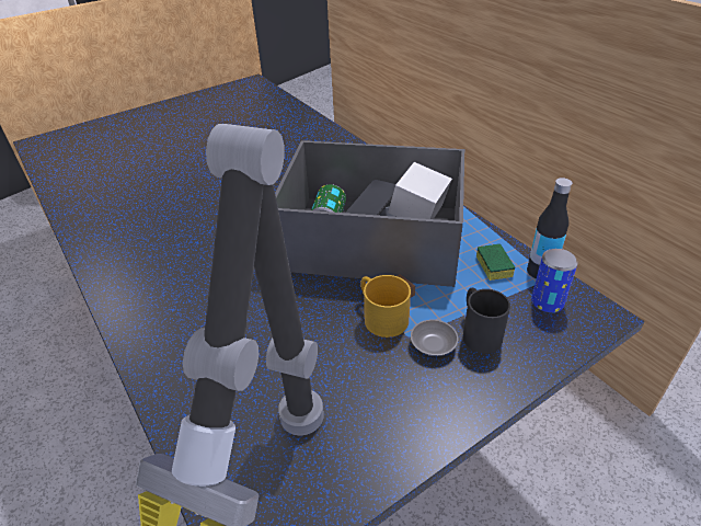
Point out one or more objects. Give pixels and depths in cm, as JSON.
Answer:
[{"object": "mug", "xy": [484, 328], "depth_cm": 98.3}, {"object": "sponge", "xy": [495, 262], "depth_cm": 118.0}, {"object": "bowl", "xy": [434, 338], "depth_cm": 105.4}]

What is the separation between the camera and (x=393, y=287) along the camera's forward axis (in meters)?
1.094

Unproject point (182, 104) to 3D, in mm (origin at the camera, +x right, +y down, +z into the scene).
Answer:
(-605, -569, 1937)

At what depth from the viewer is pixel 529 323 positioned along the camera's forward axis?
1080 mm

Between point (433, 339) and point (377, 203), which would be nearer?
point (433, 339)

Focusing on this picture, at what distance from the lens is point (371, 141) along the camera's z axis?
2.302m

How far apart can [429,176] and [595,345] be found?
0.508m

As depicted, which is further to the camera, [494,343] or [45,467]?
[45,467]

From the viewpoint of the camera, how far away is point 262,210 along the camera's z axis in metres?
0.598

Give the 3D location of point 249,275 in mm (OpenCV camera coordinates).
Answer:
(-109, 14, 577)

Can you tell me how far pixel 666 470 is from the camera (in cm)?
149.4

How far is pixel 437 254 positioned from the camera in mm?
1118

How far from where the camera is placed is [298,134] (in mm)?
1733

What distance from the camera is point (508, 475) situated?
4.920ft

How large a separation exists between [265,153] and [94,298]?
2.673ft

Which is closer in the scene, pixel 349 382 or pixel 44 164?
pixel 349 382

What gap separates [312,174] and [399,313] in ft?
1.716

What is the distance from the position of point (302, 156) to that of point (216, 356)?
0.852 m
